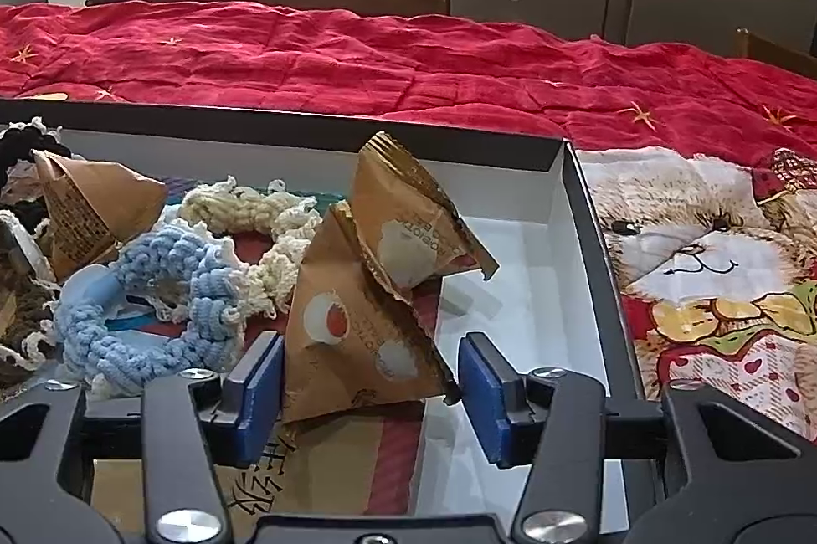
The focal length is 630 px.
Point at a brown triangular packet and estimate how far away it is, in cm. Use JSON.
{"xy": [357, 348], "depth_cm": 13.5}
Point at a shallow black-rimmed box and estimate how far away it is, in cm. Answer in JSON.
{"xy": [520, 190], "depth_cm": 25.6}
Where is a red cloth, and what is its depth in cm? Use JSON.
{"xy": [431, 69], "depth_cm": 44.1}
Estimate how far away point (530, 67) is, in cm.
44.3
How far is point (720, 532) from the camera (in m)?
0.049
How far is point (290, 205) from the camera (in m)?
0.235
